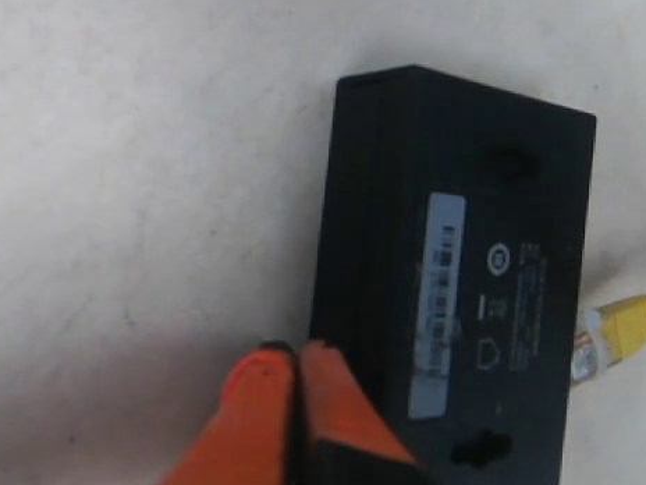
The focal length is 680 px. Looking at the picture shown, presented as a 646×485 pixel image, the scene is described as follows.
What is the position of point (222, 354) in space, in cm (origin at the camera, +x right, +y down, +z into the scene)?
(-1.9, 2.1, 12.7)

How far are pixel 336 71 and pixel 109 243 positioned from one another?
0.185 ft

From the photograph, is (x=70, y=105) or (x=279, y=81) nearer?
(x=70, y=105)

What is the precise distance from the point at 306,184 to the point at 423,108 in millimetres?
29

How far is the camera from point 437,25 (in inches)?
5.95

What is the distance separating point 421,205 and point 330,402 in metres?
0.040

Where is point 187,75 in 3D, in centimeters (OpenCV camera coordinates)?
(-2.4, -2.9, 11.8)

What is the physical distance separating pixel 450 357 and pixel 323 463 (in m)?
0.050

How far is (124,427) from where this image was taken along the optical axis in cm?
11.7

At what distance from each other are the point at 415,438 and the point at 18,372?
67 millimetres

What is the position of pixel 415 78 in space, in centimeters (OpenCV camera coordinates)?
(1.6, -2.8, 11.8)

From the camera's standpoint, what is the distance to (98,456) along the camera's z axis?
4.53 inches

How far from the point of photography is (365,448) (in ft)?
0.279

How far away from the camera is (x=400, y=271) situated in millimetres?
119

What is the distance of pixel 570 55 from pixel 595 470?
0.116 meters

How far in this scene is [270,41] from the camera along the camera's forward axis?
127 mm

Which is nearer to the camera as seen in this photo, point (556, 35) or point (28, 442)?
point (28, 442)

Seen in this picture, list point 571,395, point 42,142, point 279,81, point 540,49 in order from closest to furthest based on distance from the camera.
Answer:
point 42,142, point 279,81, point 540,49, point 571,395

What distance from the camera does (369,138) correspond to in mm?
125

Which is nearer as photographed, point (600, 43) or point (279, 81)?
point (279, 81)

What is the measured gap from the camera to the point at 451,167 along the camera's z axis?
0.123m

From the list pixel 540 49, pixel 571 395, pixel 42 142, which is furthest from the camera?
pixel 571 395

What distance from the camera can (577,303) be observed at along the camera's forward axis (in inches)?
5.75
